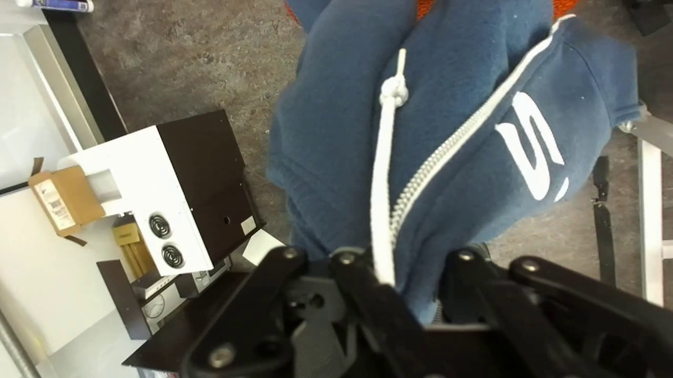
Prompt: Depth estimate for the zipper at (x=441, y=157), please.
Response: 0.156 meters

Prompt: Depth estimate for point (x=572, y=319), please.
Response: 0.107 meters

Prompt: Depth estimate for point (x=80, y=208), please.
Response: 1.521 meters

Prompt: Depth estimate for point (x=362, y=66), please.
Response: 0.175 meters

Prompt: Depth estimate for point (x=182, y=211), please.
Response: 1.459 meters

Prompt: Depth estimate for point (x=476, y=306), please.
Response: 0.102 meters

